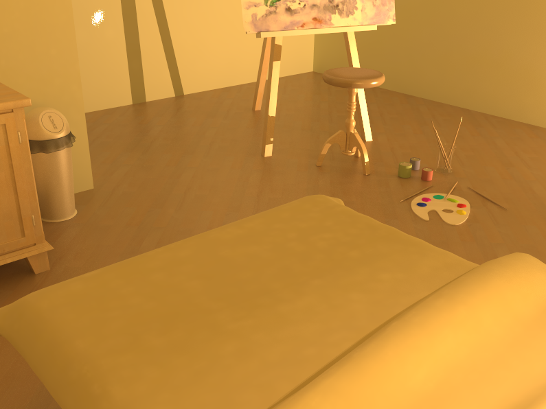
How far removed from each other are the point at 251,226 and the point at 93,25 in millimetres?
3100

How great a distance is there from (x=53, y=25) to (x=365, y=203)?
68.9 inches

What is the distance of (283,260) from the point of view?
5.71 feet

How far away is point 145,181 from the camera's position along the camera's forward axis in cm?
337

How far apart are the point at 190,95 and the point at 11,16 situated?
8.04ft

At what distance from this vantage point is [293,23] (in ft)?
11.8

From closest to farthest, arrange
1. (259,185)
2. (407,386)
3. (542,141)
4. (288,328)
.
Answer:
(407,386) → (288,328) → (259,185) → (542,141)

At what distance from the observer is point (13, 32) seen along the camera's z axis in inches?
108

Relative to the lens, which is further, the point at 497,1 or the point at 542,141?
the point at 497,1

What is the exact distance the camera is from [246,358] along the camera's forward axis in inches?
52.7

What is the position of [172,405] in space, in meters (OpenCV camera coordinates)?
(-0.20, 0.40, 1.20)

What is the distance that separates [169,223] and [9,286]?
789 mm

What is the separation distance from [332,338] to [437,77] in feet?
13.1

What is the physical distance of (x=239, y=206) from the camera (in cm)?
309

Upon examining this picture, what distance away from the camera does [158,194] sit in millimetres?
3213

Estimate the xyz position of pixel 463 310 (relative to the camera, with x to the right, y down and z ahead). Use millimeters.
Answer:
(446, 248, 1428)

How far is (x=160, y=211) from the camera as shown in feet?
9.93

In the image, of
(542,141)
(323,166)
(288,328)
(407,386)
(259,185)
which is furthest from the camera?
(542,141)

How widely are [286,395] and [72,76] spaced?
2277 mm

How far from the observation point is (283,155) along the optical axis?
12.4ft

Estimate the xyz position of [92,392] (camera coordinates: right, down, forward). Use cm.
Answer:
(-37, 39, 126)

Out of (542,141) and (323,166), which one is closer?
(323,166)

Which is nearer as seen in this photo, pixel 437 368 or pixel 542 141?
pixel 437 368
